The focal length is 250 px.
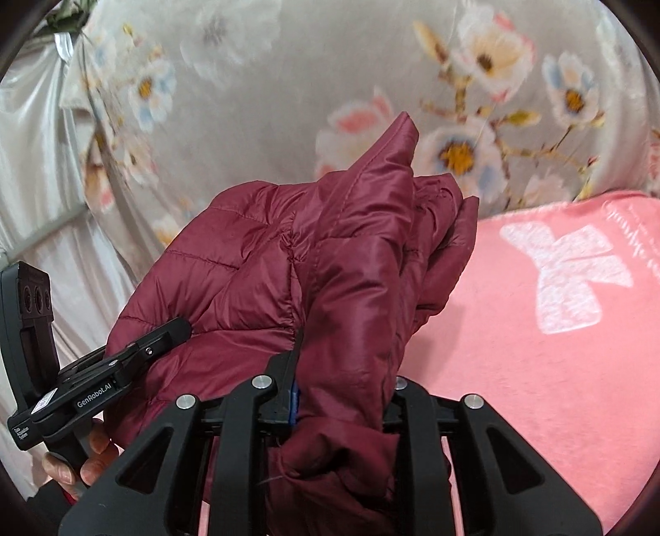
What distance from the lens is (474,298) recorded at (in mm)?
309

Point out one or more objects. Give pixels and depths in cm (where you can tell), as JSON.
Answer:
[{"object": "floral sheet", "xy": [289, 83], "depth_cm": 32.3}, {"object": "pink blanket", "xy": [557, 351]}]

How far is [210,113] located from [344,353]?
1.606 feet

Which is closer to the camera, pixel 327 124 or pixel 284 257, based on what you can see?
pixel 284 257

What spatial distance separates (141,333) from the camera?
0.15 metres

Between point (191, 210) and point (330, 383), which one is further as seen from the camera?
point (191, 210)

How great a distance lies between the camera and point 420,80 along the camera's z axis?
0.979 feet

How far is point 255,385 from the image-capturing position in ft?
0.24

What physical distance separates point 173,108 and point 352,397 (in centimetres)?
57.3

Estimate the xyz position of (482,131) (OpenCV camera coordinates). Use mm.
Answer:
(264, -236, 334)

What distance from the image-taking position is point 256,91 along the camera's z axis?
13.25 inches

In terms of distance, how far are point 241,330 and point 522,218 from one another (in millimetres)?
525

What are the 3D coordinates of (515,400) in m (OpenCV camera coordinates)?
(0.187, 0.134, 0.179)

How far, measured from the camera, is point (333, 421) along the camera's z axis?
6.3 centimetres

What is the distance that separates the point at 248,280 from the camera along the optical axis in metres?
0.14

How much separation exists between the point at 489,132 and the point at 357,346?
45.5 centimetres

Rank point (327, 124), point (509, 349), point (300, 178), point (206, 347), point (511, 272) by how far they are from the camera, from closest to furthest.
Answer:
point (206, 347) → point (509, 349) → point (511, 272) → point (327, 124) → point (300, 178)

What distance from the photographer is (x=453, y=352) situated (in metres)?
0.26
